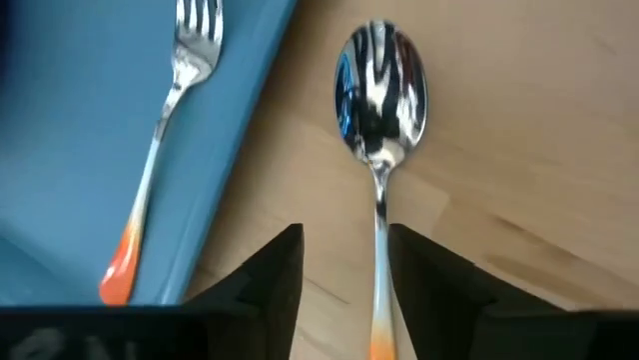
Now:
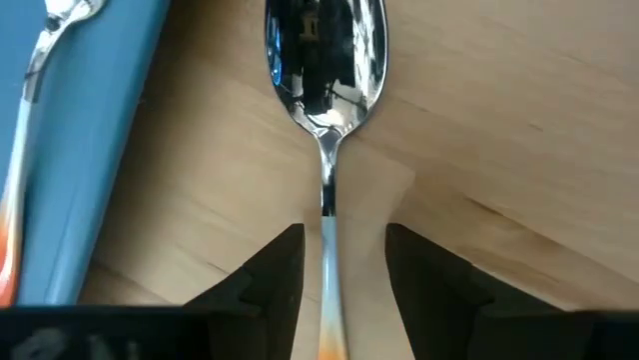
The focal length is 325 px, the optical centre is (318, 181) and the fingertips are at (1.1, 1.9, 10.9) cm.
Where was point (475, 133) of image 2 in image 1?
[500, 165]
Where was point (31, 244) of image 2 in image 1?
[148, 248]
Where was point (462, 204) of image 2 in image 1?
[492, 222]
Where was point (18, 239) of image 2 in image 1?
[139, 242]
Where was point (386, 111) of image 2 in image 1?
[428, 148]
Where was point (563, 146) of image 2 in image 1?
[572, 175]
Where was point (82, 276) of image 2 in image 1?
[189, 275]
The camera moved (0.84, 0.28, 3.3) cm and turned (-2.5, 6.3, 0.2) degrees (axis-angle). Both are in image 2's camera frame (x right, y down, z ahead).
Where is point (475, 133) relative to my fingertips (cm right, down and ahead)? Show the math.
In image 1: (500, 165)
Lens distortion: small
Without the rotation = (500, 165) rotated by (2.5, -6.3, -0.2) degrees = (456, 151)
Parallax in x = 456 - 475 = -19 px
Pixels from centre = 456 - 318 = 138 px
Depth = (focal length · move right - pixels from centre · move ahead) / parallax = (325 · 0.84 - 138 · 3.3) / (-19) = (273 - 455.4) / (-19) = -182.4 / (-19) = 9.6 cm
Right of the camera = (x - centre x) · depth / focal length = (475 - 318) · 9.6 / 325 = 4.6 cm
Down from the camera = (y - centre y) · depth / focal length = (133 - 181) · 9.6 / 325 = -1.4 cm
Offset = (right, down, depth) - fingertips = (4.6, -1.4, 9.6) - (1.1, 1.9, 10.9) = (3.5, -3.3, -1.3) cm
Between the fingers? no
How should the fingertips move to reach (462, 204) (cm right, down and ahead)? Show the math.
In image 1: (492, 222)
Lens distortion: small, but the parallax is too slight for a reliable depth
Estimated depth ≈ 10.2 cm
Right of the camera = (x - centre x) · depth / focal length = (462 - 318) · 10.2 / 325 = 4.5 cm
Down from the camera = (y - centre y) · depth / focal length = (204 - 181) · 10.2 / 325 = 0.7 cm
Offset = (right, down, depth) - fingertips = (4.5, 0.7, 10.2) - (1.1, 1.9, 10.9) = (3.4, -1.2, -0.7) cm
Between the fingers? maybe
